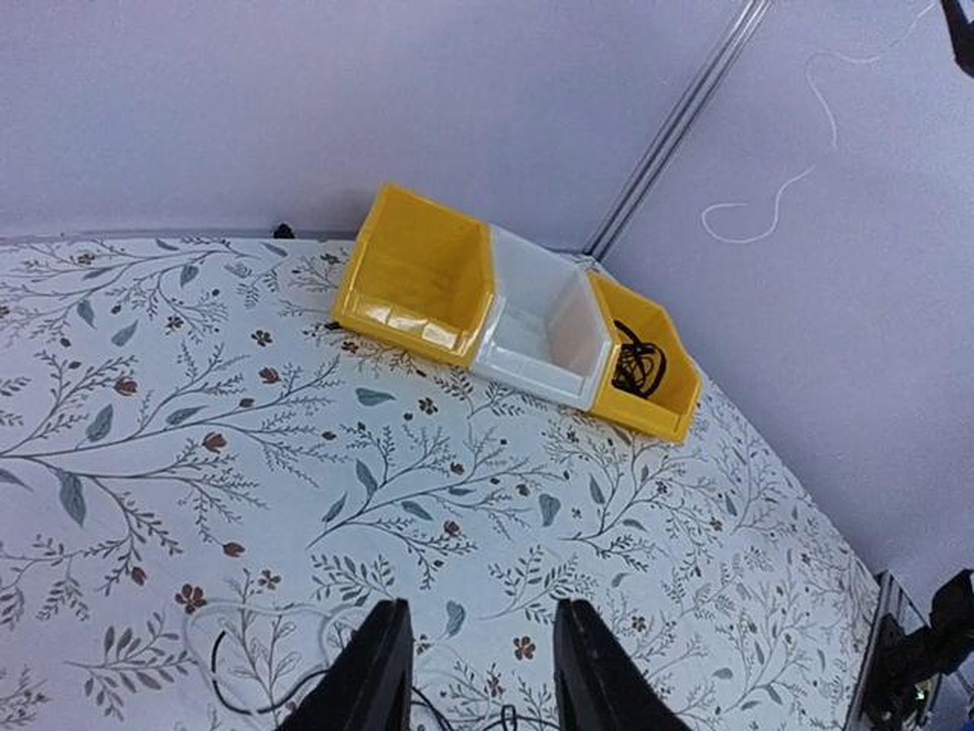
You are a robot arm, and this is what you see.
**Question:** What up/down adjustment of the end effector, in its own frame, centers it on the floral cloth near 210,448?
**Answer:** 88 mm down

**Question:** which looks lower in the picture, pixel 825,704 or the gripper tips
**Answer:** pixel 825,704

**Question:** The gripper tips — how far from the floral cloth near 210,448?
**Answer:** 260 mm

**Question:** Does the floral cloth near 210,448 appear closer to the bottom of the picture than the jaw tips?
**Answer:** no

